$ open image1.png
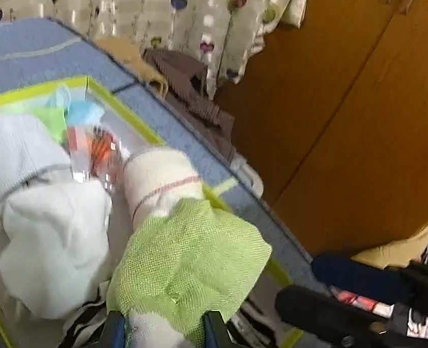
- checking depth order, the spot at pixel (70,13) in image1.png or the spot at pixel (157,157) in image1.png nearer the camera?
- The spot at pixel (157,157) in image1.png.
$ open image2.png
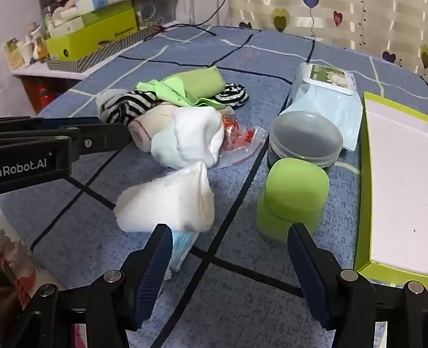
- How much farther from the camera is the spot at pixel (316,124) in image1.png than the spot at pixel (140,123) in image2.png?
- 649 mm.
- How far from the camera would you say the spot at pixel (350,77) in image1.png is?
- 793 mm.
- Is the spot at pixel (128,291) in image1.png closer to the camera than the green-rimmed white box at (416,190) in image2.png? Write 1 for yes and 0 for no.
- 1
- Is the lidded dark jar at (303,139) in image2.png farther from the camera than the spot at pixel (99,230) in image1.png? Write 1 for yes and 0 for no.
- 1
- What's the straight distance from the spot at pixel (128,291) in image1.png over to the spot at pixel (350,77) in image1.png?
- 866 mm.
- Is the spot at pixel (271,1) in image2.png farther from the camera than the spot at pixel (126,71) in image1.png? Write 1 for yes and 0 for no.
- 1
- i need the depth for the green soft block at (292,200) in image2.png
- 159 mm.
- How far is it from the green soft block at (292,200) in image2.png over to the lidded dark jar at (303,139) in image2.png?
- 73 mm.
